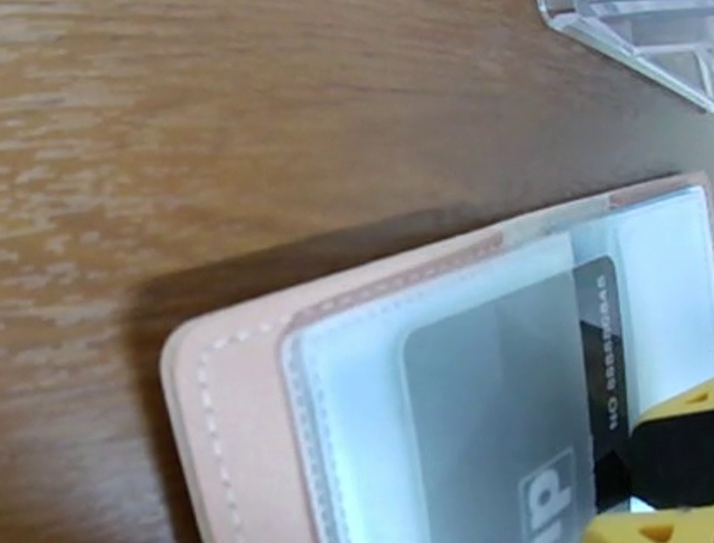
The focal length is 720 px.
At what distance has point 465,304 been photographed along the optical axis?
101mm

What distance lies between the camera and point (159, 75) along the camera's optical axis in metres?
0.079

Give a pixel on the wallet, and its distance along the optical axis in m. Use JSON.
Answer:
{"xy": [362, 451], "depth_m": 0.086}

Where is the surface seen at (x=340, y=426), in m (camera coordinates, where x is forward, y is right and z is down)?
(0.084, -0.002, 0.018)

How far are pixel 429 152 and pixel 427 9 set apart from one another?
0.95 inches

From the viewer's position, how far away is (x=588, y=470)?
118 mm

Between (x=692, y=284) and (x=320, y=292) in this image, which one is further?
(x=692, y=284)

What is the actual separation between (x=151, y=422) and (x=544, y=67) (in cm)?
9.5

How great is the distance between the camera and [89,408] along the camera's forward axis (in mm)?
71

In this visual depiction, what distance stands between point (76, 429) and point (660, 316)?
118 mm

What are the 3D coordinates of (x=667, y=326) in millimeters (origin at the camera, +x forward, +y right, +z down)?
(144, 67, 10)

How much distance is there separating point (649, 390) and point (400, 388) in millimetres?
72

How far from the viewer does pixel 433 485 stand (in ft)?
0.302

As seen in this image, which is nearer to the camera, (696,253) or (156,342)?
(156,342)

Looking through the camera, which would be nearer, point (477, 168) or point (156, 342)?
point (156, 342)

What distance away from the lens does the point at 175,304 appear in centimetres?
7.9

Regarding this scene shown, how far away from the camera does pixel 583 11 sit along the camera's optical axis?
0.130 m

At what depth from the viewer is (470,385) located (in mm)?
98
